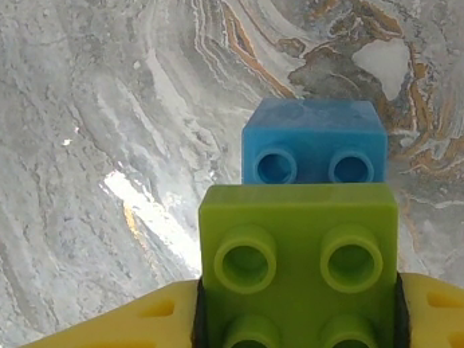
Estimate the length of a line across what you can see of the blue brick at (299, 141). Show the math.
True size: about 3.1 cm
Edges: (243, 141), (386, 141)
Size in pixels = 386 - 243 = 143 px
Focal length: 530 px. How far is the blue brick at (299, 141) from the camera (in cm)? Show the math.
Depth = focal length * true size / size in pixels = 530 * 3.1 / 143 = 11.5 cm
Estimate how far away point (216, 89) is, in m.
0.191
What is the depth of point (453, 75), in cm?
18.5
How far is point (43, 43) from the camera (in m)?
0.191
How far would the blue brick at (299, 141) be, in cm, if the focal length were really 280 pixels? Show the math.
Depth = focal length * true size / size in pixels = 280 * 3.1 / 143 = 6.1 cm
